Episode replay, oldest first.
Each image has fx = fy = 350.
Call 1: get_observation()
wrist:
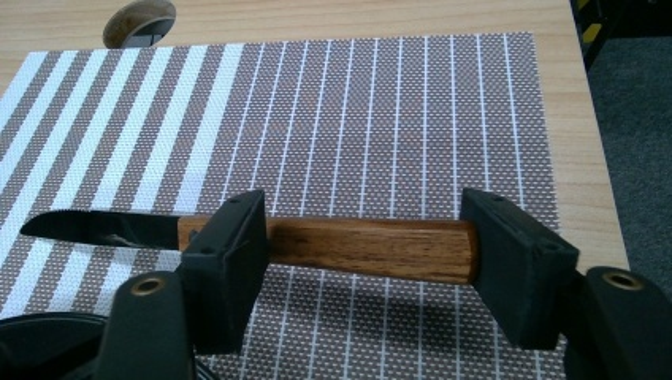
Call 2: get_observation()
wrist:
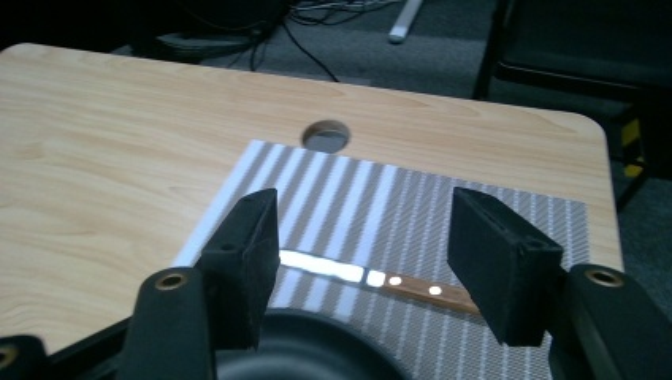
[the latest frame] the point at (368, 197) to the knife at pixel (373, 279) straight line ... 7.4 cm
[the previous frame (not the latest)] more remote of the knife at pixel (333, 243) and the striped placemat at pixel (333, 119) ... the striped placemat
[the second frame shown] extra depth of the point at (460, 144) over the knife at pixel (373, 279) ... 6.9 cm
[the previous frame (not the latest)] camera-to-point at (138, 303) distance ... 6.0 cm
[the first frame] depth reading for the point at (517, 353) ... 11.6 cm
